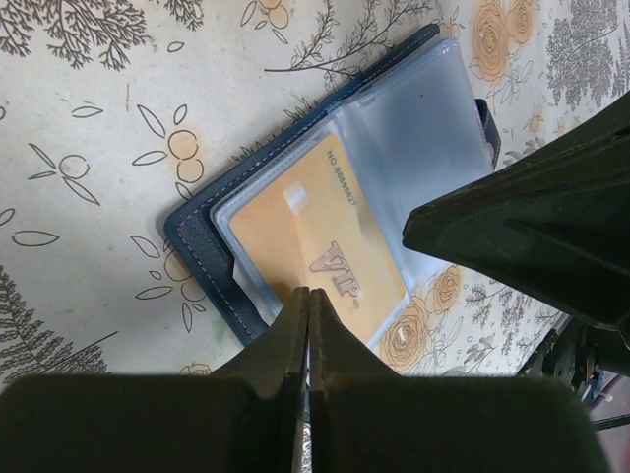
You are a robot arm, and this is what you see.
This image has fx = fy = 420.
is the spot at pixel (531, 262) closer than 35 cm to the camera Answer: Yes.
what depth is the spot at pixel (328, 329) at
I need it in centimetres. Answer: 10.1
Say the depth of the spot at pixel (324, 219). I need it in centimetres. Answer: 15.8
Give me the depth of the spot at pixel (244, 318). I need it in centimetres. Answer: 14.7
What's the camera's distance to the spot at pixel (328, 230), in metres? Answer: 0.159
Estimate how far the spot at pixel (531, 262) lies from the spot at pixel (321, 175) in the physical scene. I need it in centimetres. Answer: 8.3
